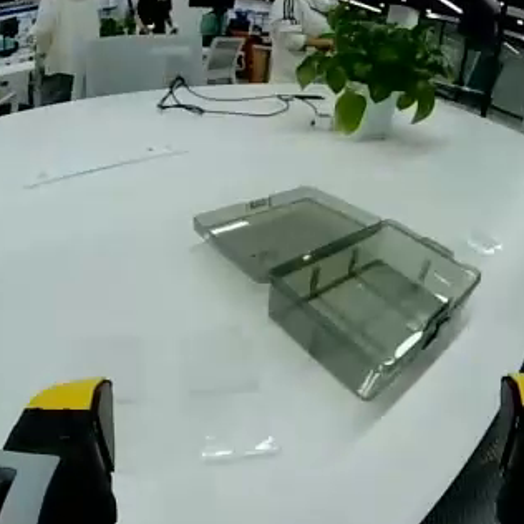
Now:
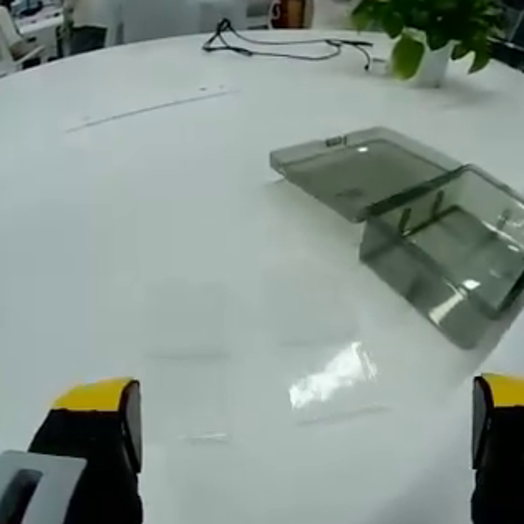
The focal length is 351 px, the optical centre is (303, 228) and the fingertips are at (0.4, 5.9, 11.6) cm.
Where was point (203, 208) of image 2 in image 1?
[132, 268]
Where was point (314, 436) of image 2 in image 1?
[215, 476]
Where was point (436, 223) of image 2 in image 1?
[353, 278]
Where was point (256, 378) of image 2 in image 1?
[167, 423]
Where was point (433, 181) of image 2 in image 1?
[348, 238]
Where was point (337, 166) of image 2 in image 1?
[258, 228]
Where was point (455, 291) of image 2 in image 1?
[361, 346]
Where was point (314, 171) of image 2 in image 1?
[234, 234]
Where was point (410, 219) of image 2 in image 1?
[321, 277]
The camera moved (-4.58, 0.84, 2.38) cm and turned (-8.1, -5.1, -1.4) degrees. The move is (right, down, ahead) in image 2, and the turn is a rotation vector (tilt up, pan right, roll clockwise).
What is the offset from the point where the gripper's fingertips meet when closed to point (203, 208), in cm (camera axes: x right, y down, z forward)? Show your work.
Match in image 1: (132, 268)
Lens distortion: too large to triangulate
Depth ≈ 29.5 cm
Right of the camera ≈ -8.7 cm
Down from the camera ≈ -1.8 cm
Offset = (right, down, depth) − fingertips = (-8.7, -1.8, 29.5) − (0.4, 5.9, 11.6) = (-9.1, -7.7, 17.9) cm
If I closed now, would that point be between the fingertips? no
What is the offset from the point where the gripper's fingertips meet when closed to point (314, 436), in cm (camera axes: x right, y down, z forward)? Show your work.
Match in image 1: (215, 476)
Lens distortion: too large to triangulate
Depth ≈ 16.0 cm
Right of the camera ≈ 0.6 cm
Down from the camera ≈ 10.9 cm
Offset = (right, down, depth) − fingertips = (0.6, 10.9, 16.0) − (0.4, 5.9, 11.6) = (0.2, 5.0, 4.4) cm
If I closed now, would that point be between the fingertips? no
